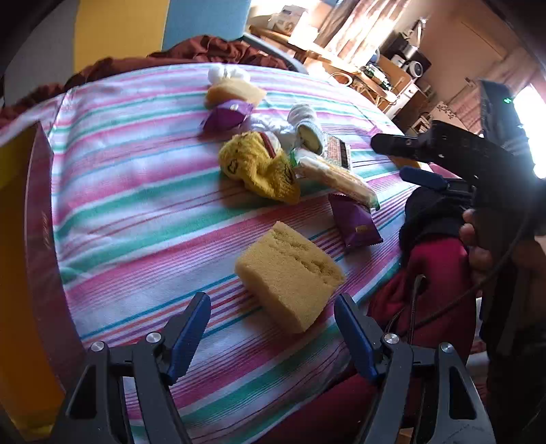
Question: Please determine whether the spot at pixel [445, 274] is closer to the camera than the spot at pixel [397, 101].
A. No B. Yes
Answer: B

Question: How far does the spot at pixel [306, 359] lie from the point of view of this shot?
A. 3.4 in B. 5.7 in
Answer: B

Question: Is the spot at pixel [265, 267] out past 7 in from the camera?
A. Yes B. No
Answer: B

Question: Say the depth of the spot at pixel [260, 419].
A. 8.7 in B. 4.4 in
Answer: B

Question: What's the range from the camera to the spot at pixel [314, 397]?
A. 1.6 in B. 3.5 in C. 5.2 in D. 2.4 in
Answer: C

Question: Please determine how far apart the spot at pixel [265, 267] and the spot at pixel [314, 397] are.
A. 7.7 in B. 12.8 in C. 2.8 in D. 4.6 in
Answer: D

Question: depth from camera for the spot at pixel [285, 403]
A. 4.9 in B. 2.3 in
Answer: A

